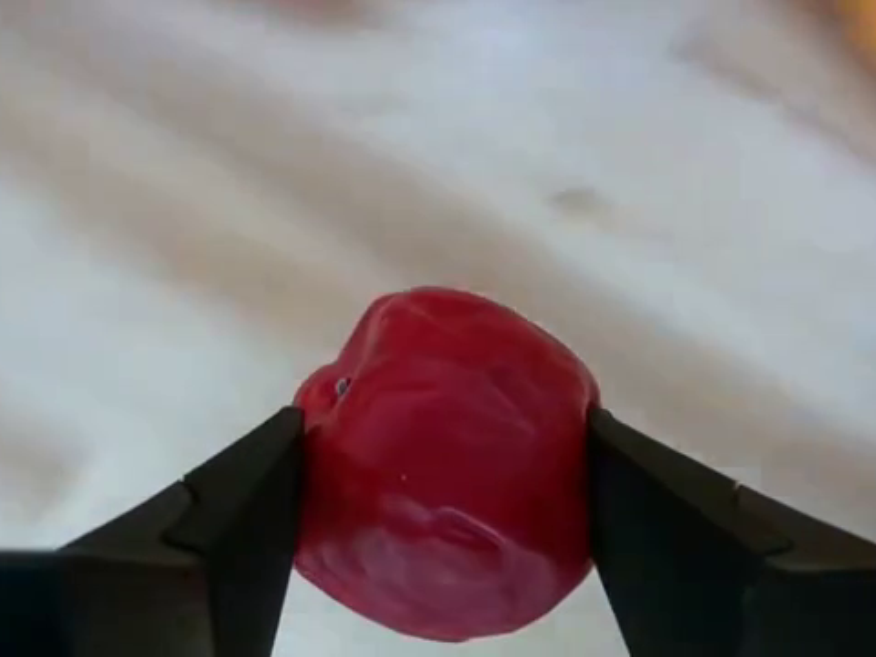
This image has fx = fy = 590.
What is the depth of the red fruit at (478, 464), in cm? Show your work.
Physical size ≈ 4.4 cm
Endpoints: (307, 464), (584, 464)
Size in the image = 584 − 307 = 277 px
Depth = focal length × physical size ÷ size in the image = 590 × 4.4 ÷ 277 = 9.4 cm
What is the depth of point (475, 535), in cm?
8.6
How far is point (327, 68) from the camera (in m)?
0.19
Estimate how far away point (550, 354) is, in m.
0.10
